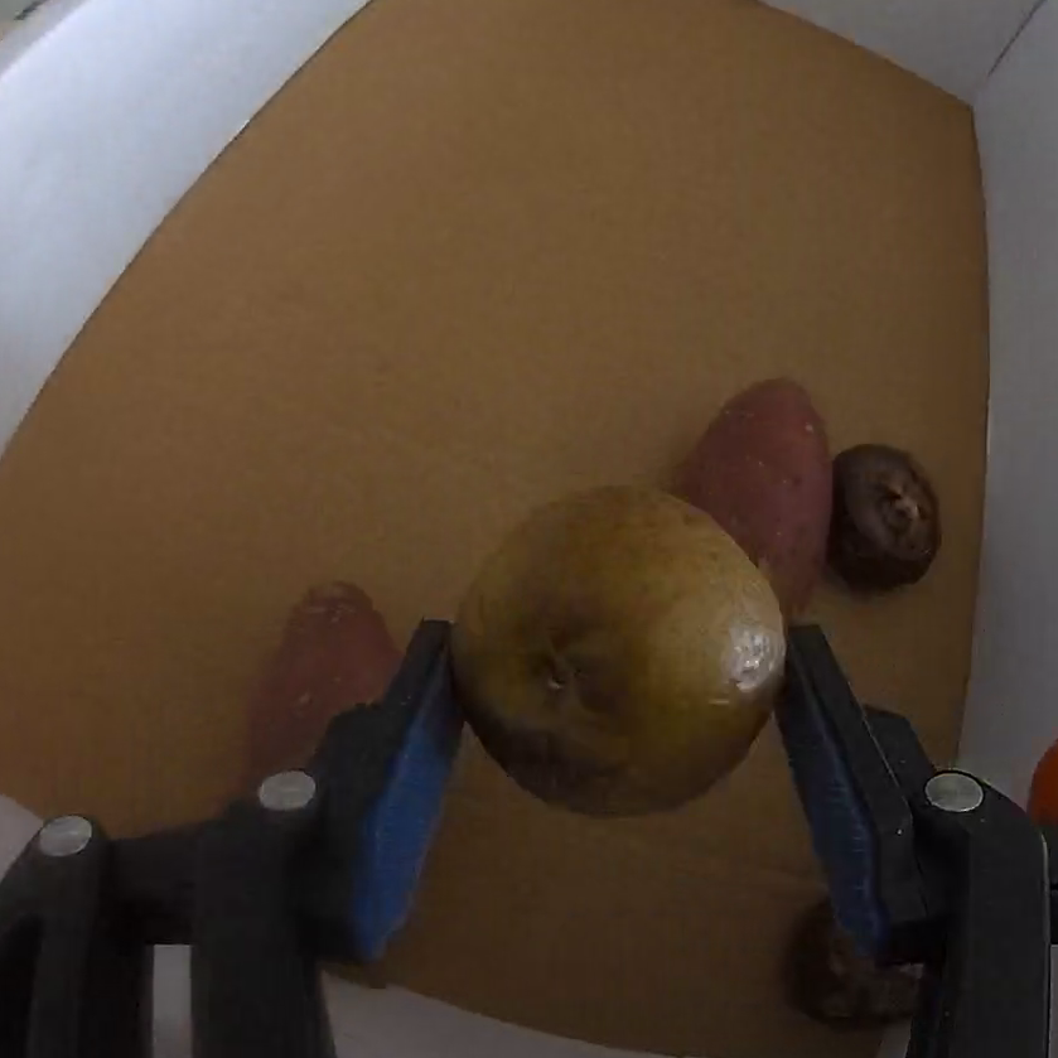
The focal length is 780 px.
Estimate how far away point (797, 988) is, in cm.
16.4
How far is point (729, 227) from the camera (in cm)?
27.9
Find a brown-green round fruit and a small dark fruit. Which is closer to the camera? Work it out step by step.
Brown-green round fruit: at (617, 639), depth ≈ 8.9 cm
Small dark fruit: at (883, 542), depth ≈ 21.1 cm
Depths: 8.9 < 21.1
Answer: brown-green round fruit
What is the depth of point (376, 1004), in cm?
13.9
